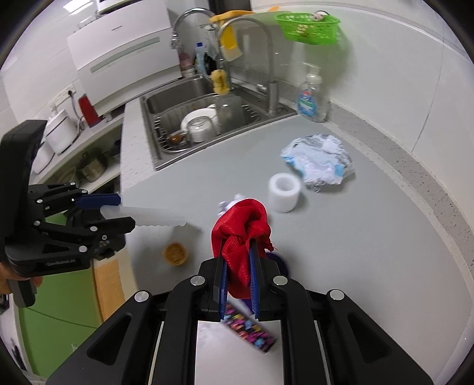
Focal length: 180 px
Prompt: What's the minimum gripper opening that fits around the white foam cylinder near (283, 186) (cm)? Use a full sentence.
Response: To grasp the white foam cylinder near (283, 186), the gripper must open about 4.2 cm.

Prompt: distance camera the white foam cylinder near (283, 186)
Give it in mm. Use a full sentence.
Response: The estimated depth of the white foam cylinder near (283, 186) from the camera is 249 mm.

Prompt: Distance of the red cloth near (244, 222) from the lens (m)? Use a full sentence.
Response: Along the camera's viewing axis, the red cloth near (244, 222) is 0.115 m out.

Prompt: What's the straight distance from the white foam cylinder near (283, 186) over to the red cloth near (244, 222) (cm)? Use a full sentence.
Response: The real-world distance between the white foam cylinder near (283, 186) and the red cloth near (244, 222) is approximately 15.0 cm.

